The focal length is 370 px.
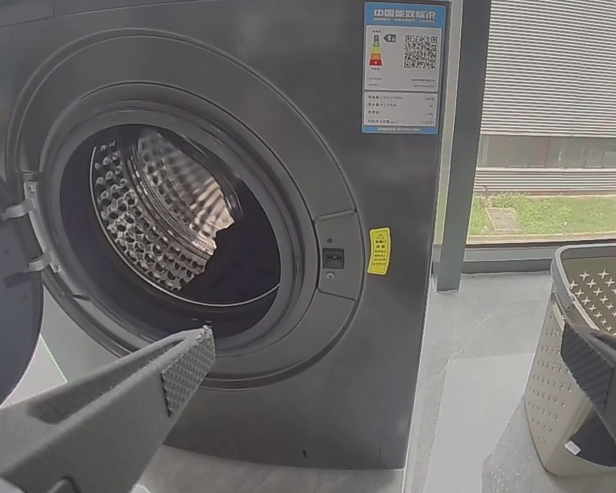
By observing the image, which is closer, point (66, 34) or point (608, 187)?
point (66, 34)

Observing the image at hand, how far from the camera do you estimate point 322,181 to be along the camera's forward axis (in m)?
0.347

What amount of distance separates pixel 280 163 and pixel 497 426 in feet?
2.221

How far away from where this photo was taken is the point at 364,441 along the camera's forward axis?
1.888 feet

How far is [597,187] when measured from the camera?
0.930 metres

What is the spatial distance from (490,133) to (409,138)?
743 millimetres

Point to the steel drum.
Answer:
(167, 212)

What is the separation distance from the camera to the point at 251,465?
0.668 metres

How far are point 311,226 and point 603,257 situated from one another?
54.3cm

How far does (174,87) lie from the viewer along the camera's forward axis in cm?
32.2

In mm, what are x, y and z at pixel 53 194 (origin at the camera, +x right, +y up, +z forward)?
(-313, 46, 420)

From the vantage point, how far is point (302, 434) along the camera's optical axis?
1.899ft

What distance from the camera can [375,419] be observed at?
21.10 inches

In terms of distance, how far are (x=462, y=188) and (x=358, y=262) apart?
593mm

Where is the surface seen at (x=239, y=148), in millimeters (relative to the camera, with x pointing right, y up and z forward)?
(-66, 89, 344)

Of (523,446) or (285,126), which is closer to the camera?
(285,126)

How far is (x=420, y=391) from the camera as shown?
0.774 metres
